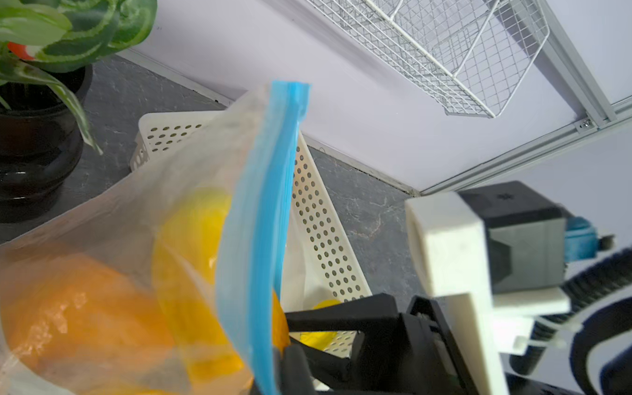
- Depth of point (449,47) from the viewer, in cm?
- Around 49.8 cm.
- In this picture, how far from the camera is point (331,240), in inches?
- It's 20.2 in away.
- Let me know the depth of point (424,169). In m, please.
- It's roughly 0.867 m from the lens.
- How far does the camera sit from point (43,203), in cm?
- Maybe 27.5 cm.
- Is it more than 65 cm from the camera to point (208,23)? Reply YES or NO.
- NO
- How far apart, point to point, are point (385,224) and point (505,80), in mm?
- I'd say 342 mm.
